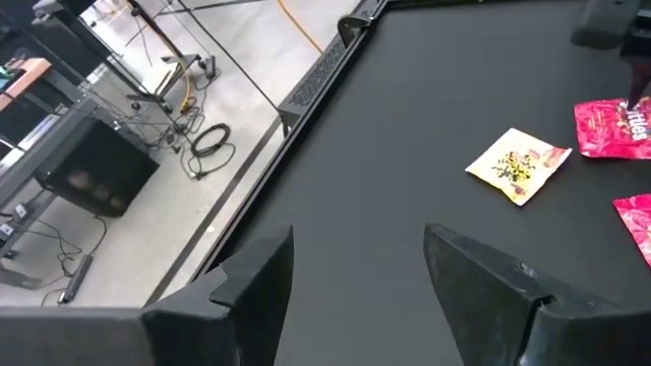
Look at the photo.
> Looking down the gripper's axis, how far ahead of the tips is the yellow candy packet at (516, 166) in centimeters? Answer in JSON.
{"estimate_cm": 25.8}
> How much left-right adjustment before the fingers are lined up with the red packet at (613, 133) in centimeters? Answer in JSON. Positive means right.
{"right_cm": 28.9}
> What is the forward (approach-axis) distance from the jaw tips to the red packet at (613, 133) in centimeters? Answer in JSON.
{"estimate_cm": 24.5}
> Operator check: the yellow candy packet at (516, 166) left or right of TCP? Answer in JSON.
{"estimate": "right"}
